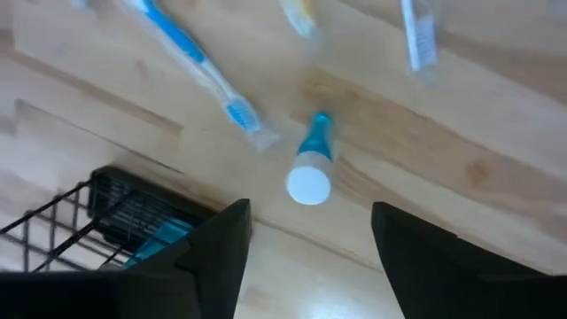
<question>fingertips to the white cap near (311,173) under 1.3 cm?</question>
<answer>No</answer>
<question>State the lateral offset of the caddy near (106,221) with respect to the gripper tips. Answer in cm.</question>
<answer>18.5 cm to the left</answer>
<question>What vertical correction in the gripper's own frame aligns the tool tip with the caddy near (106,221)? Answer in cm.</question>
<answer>9.3 cm down</answer>
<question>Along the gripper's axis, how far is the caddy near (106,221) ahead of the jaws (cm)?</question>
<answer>About 14.3 cm</answer>
